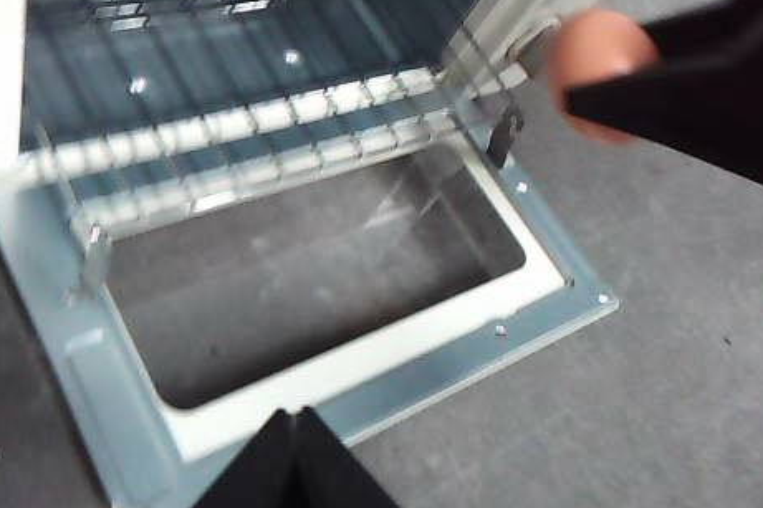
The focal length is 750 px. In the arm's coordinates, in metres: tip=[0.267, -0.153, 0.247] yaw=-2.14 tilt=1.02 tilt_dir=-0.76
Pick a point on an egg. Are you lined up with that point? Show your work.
Egg: at (598, 47)
Spot straight below the gripper: below the picture
Offset right in the picture ≈ 0.129 m
Offset up in the picture ≈ 0.179 m
Picture right, in the arm's axes = (cos(yaw), sin(yaw)) = (cos(-2.14), sin(-2.14)) = (-0.539, -0.842)
Picture up, in the arm's axes = (-sin(yaw), cos(yaw)) = (0.842, -0.539)
Move = offset right × picture right + offset up × picture up = 0.129 × (-0.539, -0.842) + 0.179 × (0.842, -0.539) = (0.081, -0.205) m
New position = tip + move = (0.267, -0.153) + (0.081, -0.205) = (0.348, -0.358) m
Distance to move = √(0.081² + (-0.205)²) = 0.220 m
Lined up (within 0.02 m)? 0.220 ≥ 0.02, so no
